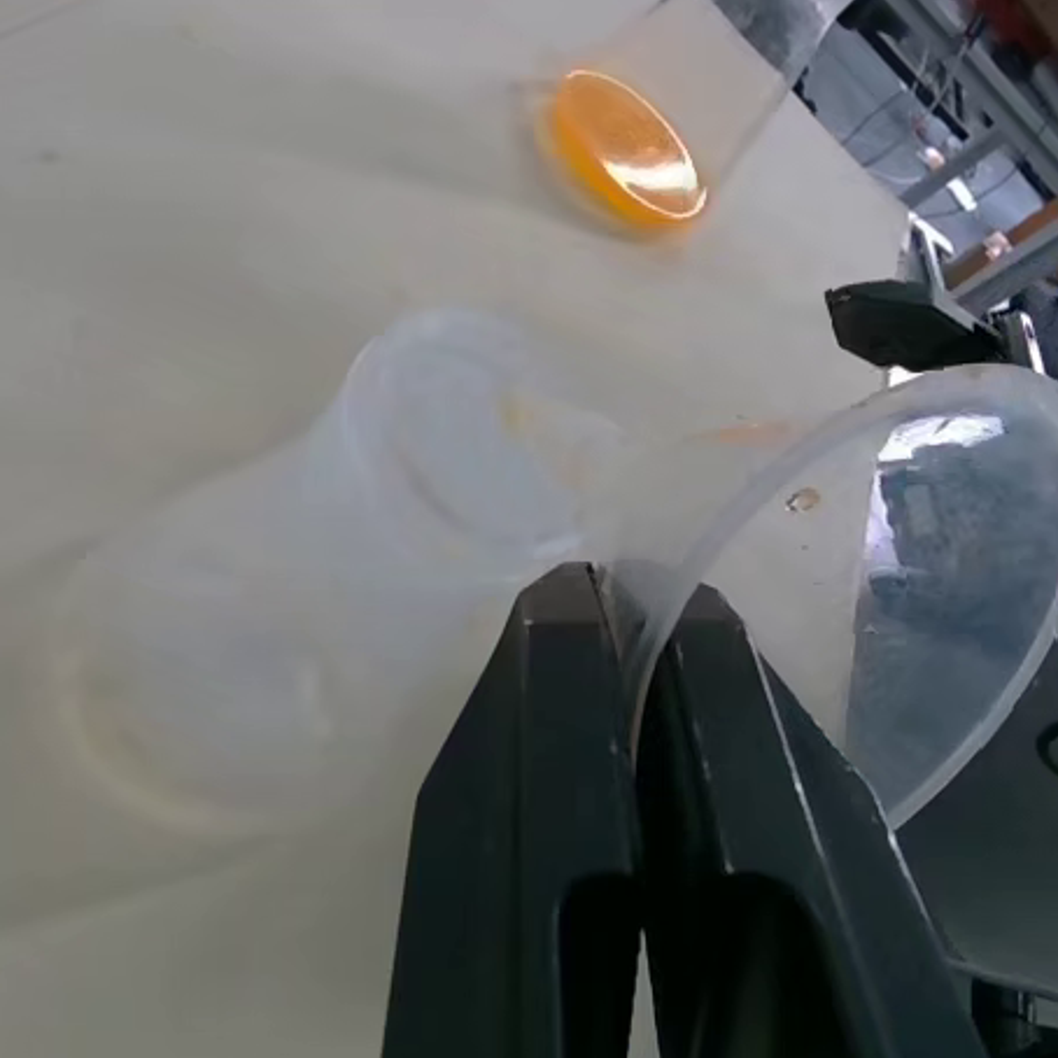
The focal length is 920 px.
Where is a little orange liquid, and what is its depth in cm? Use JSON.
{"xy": [614, 138], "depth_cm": 46.1}
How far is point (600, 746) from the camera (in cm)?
6.5
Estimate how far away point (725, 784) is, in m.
0.063
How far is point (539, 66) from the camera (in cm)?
44.3
